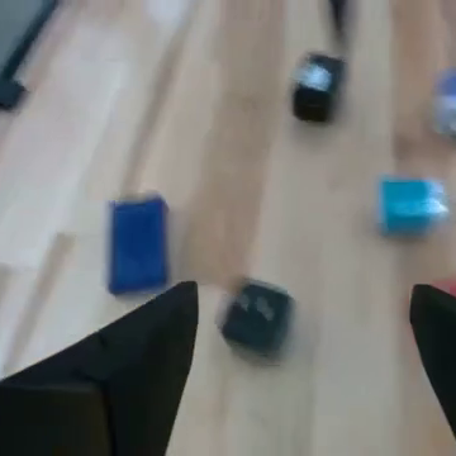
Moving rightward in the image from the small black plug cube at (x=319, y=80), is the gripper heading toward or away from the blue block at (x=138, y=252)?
Away from.
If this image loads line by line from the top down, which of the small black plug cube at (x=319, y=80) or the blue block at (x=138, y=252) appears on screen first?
The small black plug cube.
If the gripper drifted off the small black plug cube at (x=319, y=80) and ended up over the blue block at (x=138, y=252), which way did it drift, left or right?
Left.
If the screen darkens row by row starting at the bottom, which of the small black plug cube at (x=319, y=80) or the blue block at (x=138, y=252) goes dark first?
The blue block.
